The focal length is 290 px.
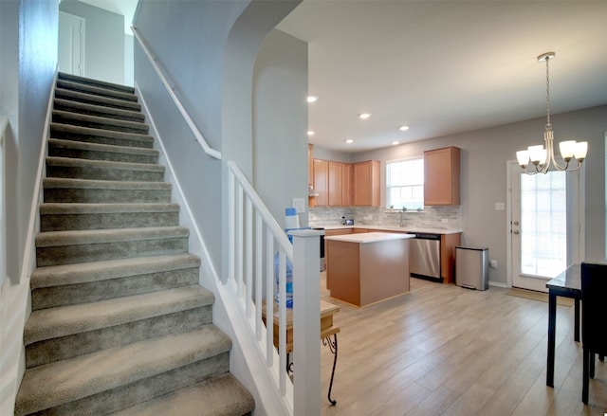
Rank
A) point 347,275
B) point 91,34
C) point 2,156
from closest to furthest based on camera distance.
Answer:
point 2,156
point 347,275
point 91,34

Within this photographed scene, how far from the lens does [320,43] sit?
2.38 metres

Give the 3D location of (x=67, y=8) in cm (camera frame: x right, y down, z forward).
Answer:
(-375, -319, 458)

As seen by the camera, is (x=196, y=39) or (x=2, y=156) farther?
(x=196, y=39)

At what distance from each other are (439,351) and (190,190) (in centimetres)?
256

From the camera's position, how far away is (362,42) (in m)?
2.37

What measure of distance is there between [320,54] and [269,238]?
197cm

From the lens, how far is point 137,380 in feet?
4.25

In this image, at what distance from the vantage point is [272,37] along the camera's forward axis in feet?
7.11

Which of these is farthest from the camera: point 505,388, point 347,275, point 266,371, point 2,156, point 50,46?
point 347,275

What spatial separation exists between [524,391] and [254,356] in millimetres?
1981

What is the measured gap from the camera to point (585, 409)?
1.84 metres

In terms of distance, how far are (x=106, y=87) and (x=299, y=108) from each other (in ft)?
9.50

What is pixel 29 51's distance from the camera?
1.58 m

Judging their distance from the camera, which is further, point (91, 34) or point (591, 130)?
point (91, 34)

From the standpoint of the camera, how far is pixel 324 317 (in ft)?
5.57

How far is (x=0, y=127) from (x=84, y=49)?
498cm

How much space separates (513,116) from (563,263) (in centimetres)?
227

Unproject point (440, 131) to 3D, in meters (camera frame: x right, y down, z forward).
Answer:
(2.44, -1.37, 5.12)

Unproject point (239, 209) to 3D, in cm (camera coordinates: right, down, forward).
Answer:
(-36, 1, 162)

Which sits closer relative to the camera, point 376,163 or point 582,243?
point 582,243

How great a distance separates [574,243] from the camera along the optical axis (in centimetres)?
399

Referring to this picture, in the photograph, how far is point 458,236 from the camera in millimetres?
5211
